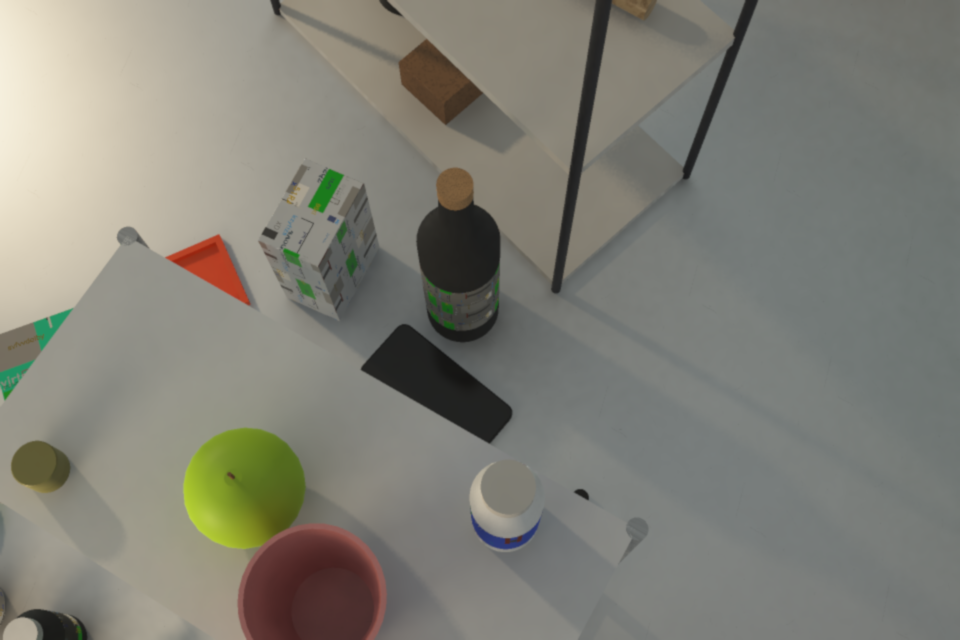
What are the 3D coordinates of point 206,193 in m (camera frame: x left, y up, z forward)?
(0.300, 0.139, 1.224)

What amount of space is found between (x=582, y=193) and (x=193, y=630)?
0.599 m

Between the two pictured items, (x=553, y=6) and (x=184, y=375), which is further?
(x=553, y=6)

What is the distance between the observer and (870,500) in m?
1.112

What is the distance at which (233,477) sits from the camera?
2.128 ft

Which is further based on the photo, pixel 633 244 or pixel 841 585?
pixel 633 244

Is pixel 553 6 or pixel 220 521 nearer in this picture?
pixel 220 521

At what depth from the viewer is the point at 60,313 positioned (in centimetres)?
116.3

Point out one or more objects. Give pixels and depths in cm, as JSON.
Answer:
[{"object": "box", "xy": [321, 239], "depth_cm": 103.5}, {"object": "cup", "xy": [312, 587], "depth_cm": 69.4}]

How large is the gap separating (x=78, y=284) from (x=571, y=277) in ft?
1.727

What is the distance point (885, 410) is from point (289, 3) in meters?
0.796

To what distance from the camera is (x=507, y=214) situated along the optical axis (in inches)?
47.31

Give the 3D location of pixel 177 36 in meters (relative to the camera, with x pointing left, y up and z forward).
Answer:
(0.349, 0.327, 1.288)

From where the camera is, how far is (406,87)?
124.6 centimetres

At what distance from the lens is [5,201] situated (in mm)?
1223

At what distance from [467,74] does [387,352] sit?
324 millimetres

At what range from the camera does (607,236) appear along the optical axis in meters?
1.193

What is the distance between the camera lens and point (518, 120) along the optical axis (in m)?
0.942
